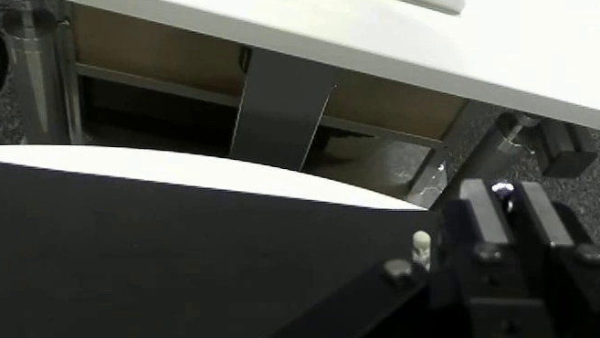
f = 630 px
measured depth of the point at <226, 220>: 403 millimeters.
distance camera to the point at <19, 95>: 584 millimeters.
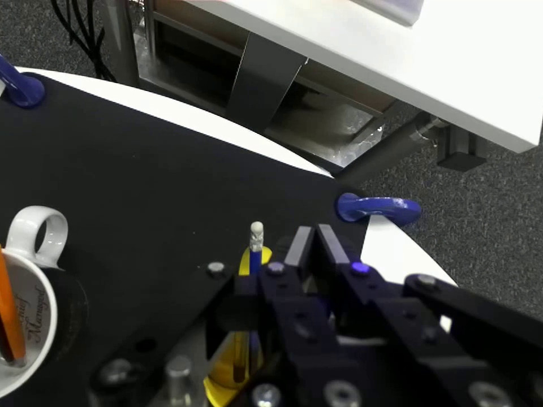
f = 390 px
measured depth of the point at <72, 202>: 331 millimeters.
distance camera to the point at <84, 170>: 340 millimeters.
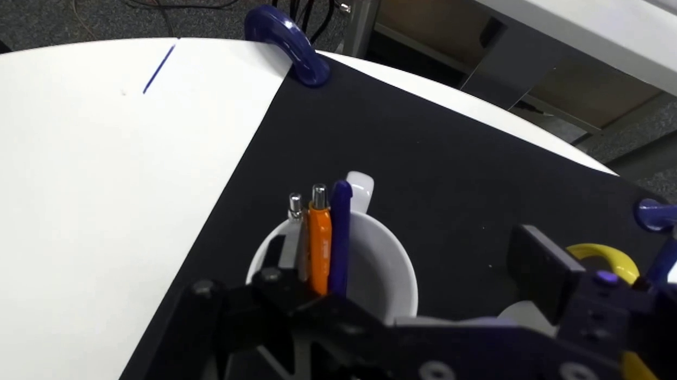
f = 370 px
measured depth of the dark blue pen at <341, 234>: 195 millimeters.
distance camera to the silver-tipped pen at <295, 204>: 181 millimeters.
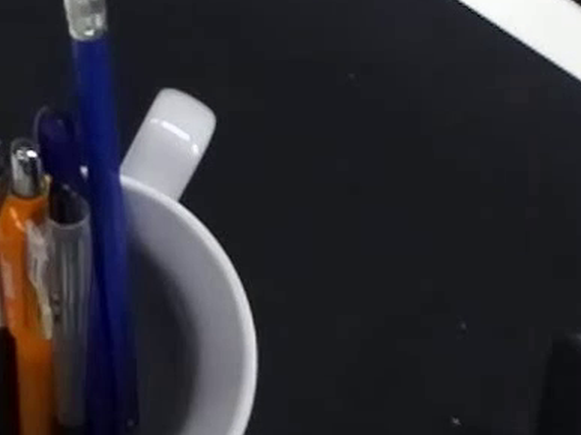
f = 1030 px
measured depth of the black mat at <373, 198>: 363 millimeters.
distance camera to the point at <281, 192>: 354 millimeters.
